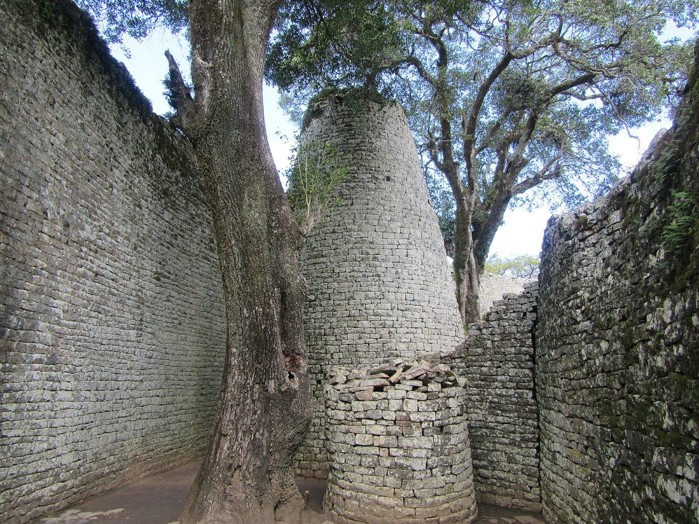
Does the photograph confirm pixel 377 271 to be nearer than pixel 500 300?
No

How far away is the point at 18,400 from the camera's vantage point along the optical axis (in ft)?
17.1

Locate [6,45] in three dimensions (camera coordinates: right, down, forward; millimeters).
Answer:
(-4073, -2571, 5340)

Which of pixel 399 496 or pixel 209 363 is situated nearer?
pixel 399 496

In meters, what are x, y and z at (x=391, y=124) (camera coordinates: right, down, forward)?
(0.97, -3.22, 10.51)

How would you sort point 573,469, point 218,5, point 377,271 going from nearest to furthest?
point 573,469 → point 218,5 → point 377,271

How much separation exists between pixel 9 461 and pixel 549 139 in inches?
609

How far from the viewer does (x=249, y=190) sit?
6238 mm

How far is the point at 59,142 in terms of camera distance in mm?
6133

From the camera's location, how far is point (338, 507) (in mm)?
5566

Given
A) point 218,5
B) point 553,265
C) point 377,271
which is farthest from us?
point 377,271

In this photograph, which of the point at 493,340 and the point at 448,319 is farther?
the point at 448,319

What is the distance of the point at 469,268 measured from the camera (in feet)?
41.2

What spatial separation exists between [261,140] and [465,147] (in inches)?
297

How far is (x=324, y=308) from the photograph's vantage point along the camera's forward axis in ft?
29.9

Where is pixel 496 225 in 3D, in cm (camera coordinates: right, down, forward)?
(451, -113, 1378)

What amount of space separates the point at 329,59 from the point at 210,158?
6.00 meters

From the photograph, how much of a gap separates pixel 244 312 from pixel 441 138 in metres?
8.71

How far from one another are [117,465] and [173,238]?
169 inches

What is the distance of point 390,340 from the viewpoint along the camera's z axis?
339 inches

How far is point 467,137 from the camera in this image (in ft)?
39.3

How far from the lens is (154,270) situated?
8484 mm

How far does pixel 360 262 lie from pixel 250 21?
469 centimetres
